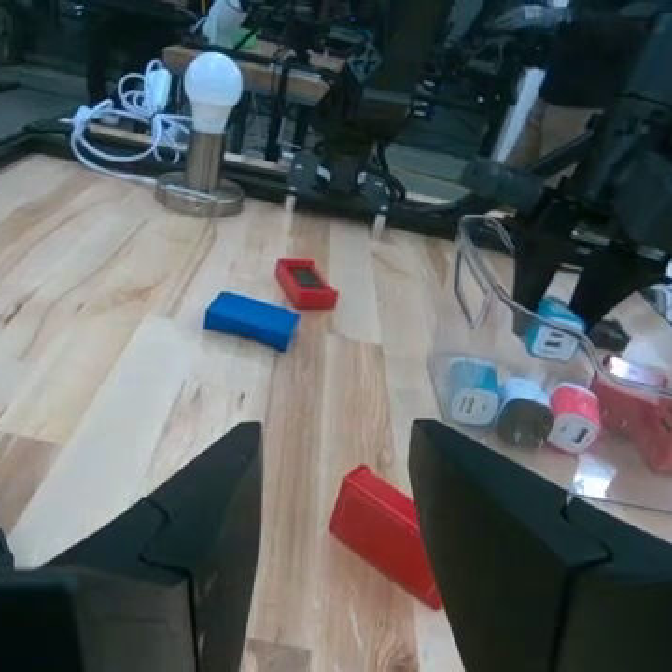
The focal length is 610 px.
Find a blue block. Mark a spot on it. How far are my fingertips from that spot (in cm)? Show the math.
Where the fingertips would meet: pixel (345, 446), depth ≈ 11.0 cm
Blue block: pixel (241, 316), depth ≈ 43.3 cm
Ahead = object depth − fingertip depth = 43.3 − 11.0 = 32.3 cm
Right of the fingertips ≈ -4.4 cm
Down from the fingertips ≈ -3.7 cm
Straight-line distance = √(ahead² + right² + down²) = √(32.3² + (-4.4)² + (-3.7)²) = 32.8 cm
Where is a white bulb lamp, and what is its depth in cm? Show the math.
Pixel: (193, 193)
Edge pixels: (199, 55), (199, 215)
Apparent span = 215 − 55 = 160 px
Physical span ≈ 15.8 cm
Depth = focal length × physical span / apparent span = 610 × 15.8 / 160 = 60.2 cm
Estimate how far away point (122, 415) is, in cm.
33.7
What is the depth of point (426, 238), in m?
0.723
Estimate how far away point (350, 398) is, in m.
0.396
